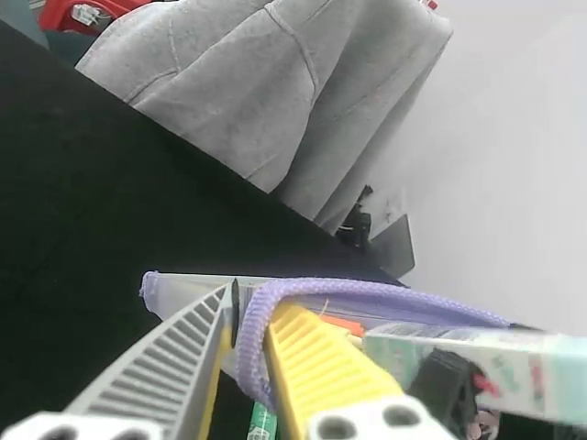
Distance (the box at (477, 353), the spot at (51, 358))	25.1 centimeters.
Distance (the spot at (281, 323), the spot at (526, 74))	140.4 centimeters.
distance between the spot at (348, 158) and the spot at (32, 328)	50.2 centimeters.
